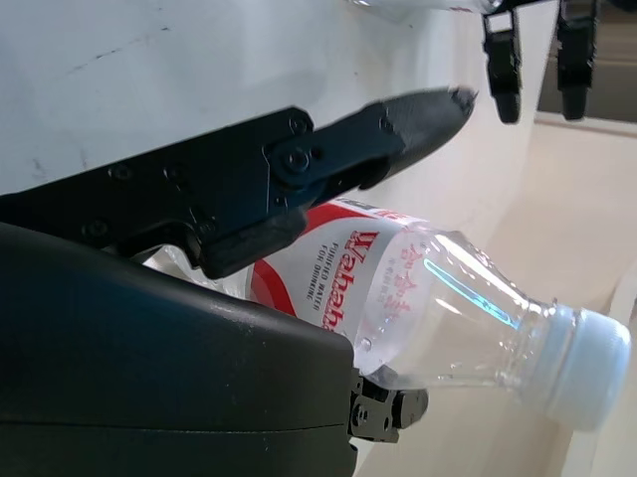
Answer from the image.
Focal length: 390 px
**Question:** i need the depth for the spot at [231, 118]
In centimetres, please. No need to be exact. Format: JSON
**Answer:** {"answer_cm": 19}

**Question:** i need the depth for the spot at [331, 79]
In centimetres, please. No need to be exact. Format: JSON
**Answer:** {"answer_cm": 24}

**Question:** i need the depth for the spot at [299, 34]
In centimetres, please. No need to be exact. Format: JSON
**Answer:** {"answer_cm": 21}

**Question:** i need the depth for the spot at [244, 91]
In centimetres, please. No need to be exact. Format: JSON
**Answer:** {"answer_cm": 19}

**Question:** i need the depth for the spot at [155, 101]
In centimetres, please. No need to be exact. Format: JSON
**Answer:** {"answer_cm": 16}

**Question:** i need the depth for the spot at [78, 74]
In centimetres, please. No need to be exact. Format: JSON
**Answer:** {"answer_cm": 13}

